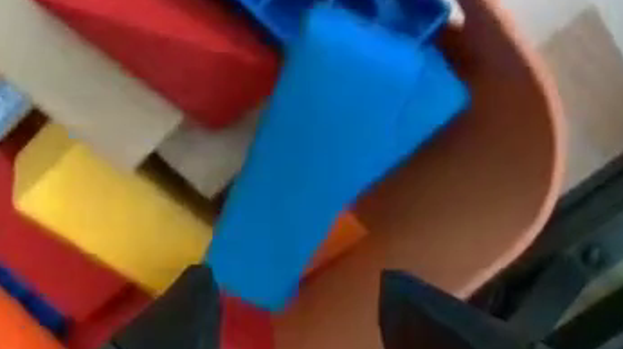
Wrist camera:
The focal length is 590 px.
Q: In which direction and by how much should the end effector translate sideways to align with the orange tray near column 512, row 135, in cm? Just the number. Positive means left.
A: -5.6
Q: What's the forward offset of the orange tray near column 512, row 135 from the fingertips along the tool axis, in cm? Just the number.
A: 4.8
